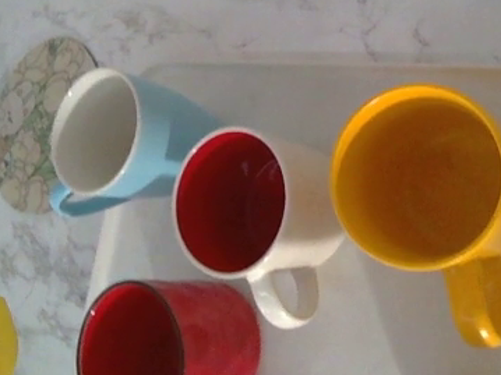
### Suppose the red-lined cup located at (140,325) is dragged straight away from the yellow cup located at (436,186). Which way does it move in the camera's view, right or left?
Left.

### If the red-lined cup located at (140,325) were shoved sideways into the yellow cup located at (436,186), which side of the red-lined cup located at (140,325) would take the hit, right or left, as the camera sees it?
Right.

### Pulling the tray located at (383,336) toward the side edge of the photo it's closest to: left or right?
Right.

